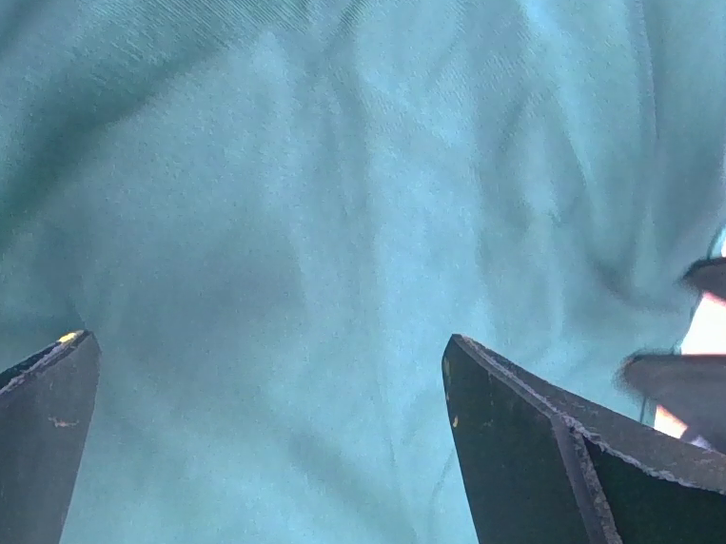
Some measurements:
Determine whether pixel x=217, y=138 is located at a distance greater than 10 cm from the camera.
Yes.
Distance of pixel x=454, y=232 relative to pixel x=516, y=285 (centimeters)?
Approx. 4.2 cm.
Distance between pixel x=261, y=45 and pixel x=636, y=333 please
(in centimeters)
Approx. 22.2 cm.
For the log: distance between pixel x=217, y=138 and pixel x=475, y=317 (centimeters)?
Approx. 12.1 cm.
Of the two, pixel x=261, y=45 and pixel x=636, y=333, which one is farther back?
Pixel x=636, y=333.
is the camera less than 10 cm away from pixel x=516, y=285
No.
